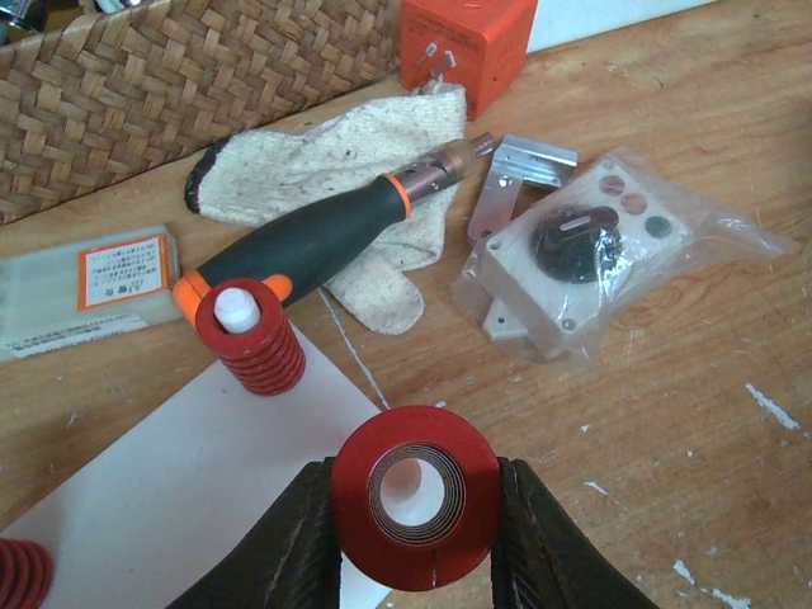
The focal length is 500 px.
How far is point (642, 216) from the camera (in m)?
0.229
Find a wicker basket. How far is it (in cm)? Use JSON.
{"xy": [114, 95], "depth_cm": 23.8}
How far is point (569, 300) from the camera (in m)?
0.213
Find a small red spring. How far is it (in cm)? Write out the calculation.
Pixel: (263, 355)
Endpoints: (224, 363), (283, 309)
Span in the image = √((283 − 224)² + (363 − 309)²) = 80 px
Actual span ≈ 2.7 cm
Depth = focal length × actual span ÷ span in the image = 500 × 2.7 ÷ 80 = 16.9 cm
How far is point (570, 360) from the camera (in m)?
0.234
